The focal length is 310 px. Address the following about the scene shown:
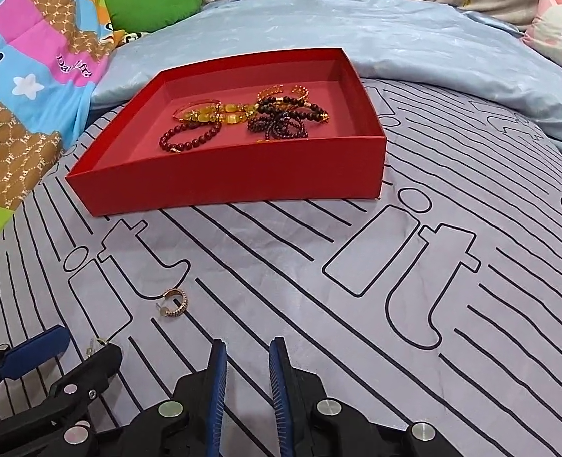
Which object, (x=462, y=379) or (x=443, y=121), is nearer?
(x=462, y=379)

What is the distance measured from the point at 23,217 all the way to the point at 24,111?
9.25 inches

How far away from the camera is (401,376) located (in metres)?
0.132

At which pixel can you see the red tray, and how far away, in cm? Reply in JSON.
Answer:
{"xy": [225, 182], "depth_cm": 20.9}

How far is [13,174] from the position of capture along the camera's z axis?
32.3 cm

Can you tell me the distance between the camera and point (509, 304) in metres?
0.146

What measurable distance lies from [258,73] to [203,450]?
40.0 cm

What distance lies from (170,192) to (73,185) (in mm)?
86

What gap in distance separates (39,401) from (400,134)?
36.1 cm

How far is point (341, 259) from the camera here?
0.182 m

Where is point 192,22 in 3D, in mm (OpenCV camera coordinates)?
(-233, -617, 739)

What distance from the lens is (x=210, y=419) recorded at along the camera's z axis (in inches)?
2.68

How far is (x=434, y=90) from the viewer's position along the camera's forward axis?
34.3 centimetres

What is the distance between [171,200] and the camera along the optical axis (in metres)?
0.224

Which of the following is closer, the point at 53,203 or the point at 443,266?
the point at 443,266

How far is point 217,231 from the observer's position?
20.8 cm

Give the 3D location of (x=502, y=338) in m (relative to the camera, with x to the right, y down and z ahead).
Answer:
(0.128, 0.055, 0.134)

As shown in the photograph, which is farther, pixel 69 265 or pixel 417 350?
pixel 69 265
